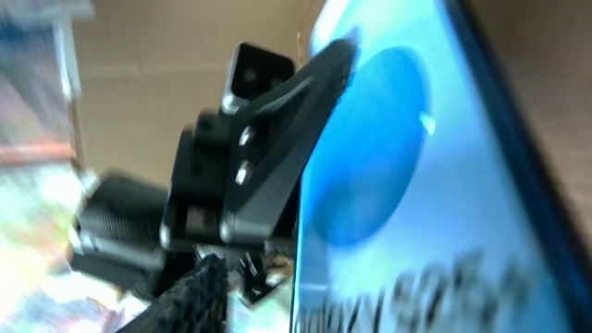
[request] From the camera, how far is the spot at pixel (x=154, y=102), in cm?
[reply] Somewhere near 73.4cm.
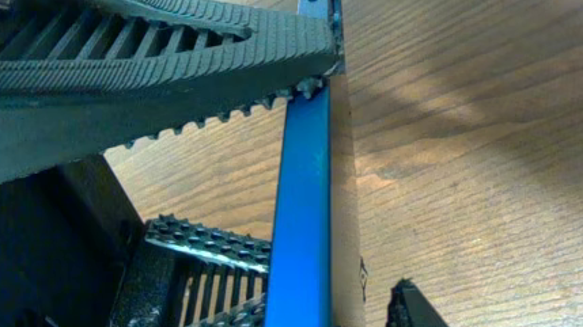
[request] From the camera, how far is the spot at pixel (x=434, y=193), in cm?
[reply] Somewhere near 27.0cm.
